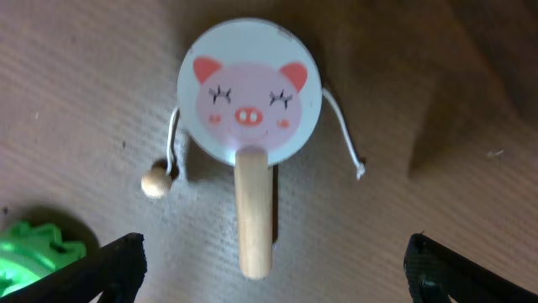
**Question:** Turn this picture upside down. Is the wooden bead at pixel column 155, row 180 then on the left or right of the pig-face rattle drum?
**Answer:** right

**Question:** Suppose the picture is spun 180°: on which side of the pig-face rattle drum does the wooden bead at pixel column 155, row 180 land, right or left?
**Answer:** right

